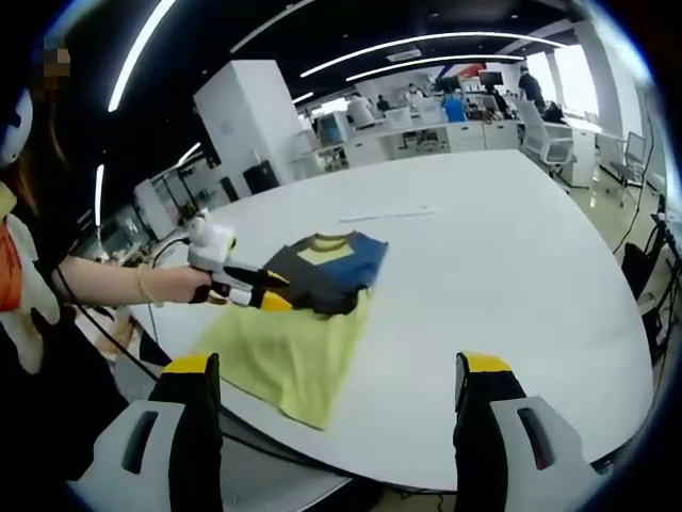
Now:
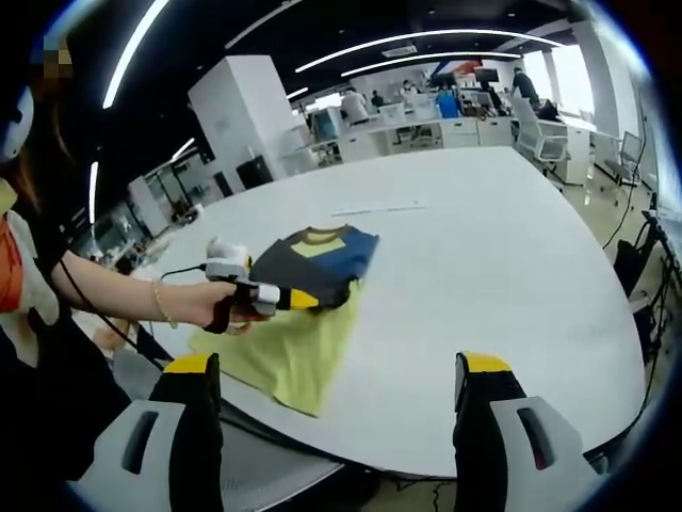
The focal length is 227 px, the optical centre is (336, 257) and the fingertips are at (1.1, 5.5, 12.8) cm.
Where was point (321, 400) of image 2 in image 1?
[328, 412]
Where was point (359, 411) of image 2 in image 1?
[367, 423]
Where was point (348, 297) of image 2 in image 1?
[357, 305]
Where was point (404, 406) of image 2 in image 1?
[411, 418]
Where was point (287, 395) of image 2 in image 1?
[293, 407]
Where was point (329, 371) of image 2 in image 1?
[337, 382]
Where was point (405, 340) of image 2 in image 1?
[414, 350]
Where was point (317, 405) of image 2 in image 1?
[324, 418]
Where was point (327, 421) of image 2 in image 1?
[334, 433]
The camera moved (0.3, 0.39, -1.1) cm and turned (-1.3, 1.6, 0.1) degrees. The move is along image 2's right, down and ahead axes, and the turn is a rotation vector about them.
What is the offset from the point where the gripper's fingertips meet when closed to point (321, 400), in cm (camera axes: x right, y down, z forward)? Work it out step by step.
In image 1: (328, 412)
Lens distortion: too large to triangulate
Estimated depth ~ 25.9 cm
Right of the camera ~ -2.0 cm
Down from the camera ~ 19.1 cm
Offset = (right, down, depth) - fingertips = (-2.0, 19.1, 25.9) - (1.1, 5.5, 12.8) = (-3.1, 13.6, 13.1) cm
Between the fingers? no
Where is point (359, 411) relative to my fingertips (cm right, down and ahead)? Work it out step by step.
In image 1: (367, 423)
Lens distortion: too large to triangulate
Estimated depth ~ 23.3 cm
Right of the camera ~ 2.9 cm
Down from the camera ~ 19.1 cm
Offset = (right, down, depth) - fingertips = (2.9, 19.1, 23.3) - (1.1, 5.5, 12.8) = (1.8, 13.6, 10.5) cm
Between the fingers? no
